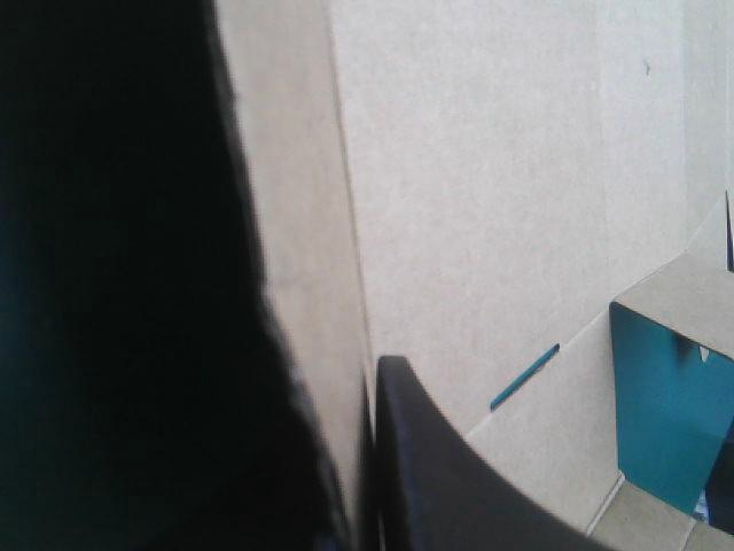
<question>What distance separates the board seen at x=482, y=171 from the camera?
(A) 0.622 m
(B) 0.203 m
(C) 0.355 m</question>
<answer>B</answer>
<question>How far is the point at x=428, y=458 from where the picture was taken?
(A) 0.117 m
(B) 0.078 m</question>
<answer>B</answer>
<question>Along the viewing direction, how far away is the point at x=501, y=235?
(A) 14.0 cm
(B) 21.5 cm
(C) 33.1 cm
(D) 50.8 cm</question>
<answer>B</answer>
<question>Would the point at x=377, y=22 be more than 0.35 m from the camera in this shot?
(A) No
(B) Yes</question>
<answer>A</answer>
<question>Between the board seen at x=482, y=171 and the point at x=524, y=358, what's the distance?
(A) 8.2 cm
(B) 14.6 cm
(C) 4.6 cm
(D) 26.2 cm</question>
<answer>A</answer>
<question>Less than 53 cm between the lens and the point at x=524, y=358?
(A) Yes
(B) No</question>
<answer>A</answer>
